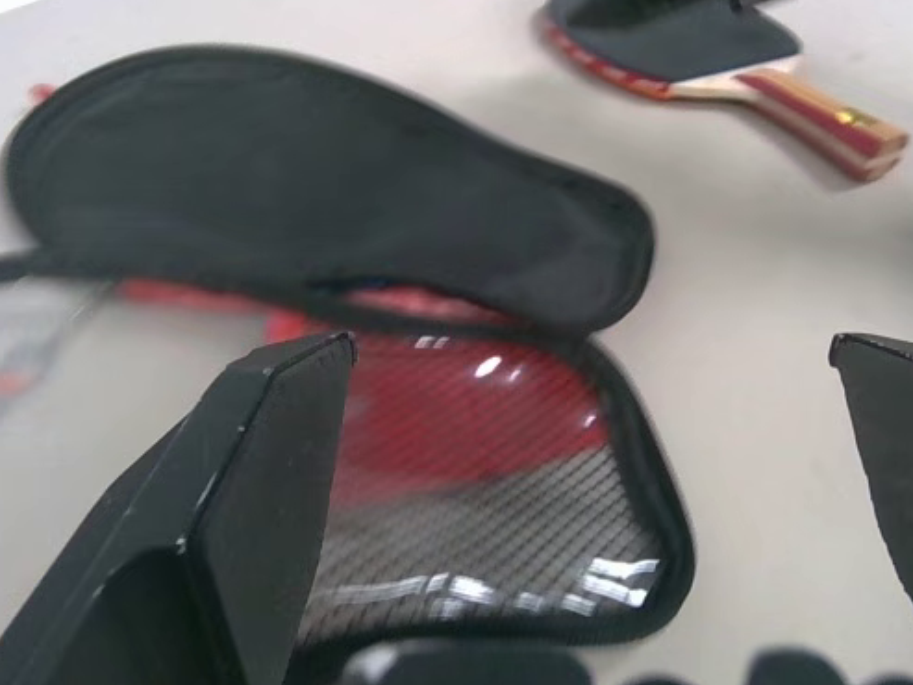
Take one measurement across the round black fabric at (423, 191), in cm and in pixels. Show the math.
Physical size ≈ 29.2 cm
Edge pixels: (11, 140), (648, 220)
Apparent size = sqrt((648 - 11)^2 + (220 - 140)^2) = 642 px
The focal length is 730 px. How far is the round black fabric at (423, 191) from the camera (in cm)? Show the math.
Depth = focal length * physical size / apparent size = 730 * 29.2 / 642 = 33.2 cm
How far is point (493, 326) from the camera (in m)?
0.271
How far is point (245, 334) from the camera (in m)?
0.268
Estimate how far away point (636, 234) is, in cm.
32.6
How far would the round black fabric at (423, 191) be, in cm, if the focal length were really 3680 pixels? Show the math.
Depth = focal length * physical size / apparent size = 3680 * 29.2 / 642 = 167.4 cm
